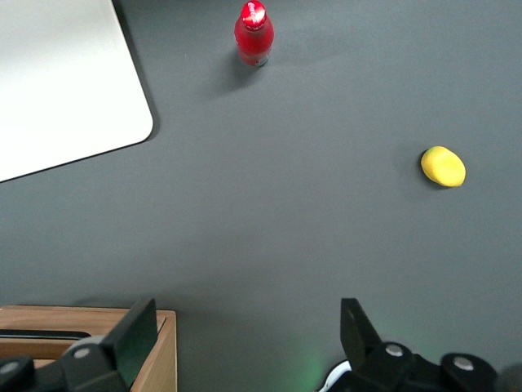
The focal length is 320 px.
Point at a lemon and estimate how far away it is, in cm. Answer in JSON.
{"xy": [441, 163], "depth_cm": 53.8}
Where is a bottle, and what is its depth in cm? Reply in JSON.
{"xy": [254, 28], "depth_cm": 35.8}
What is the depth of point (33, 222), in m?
0.571
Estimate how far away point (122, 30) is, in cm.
50.9
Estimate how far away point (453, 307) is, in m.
0.649
